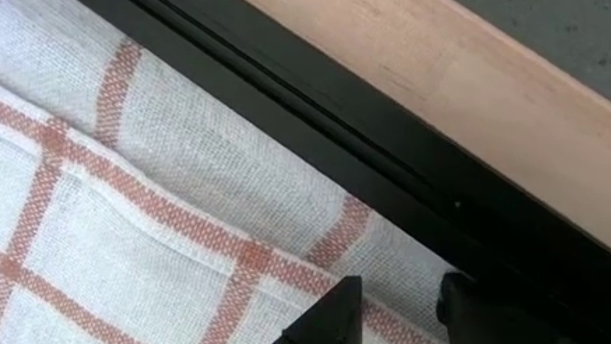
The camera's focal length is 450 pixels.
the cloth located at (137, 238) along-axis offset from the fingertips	1.5 cm.
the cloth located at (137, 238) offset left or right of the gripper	Left: 7.1 cm.
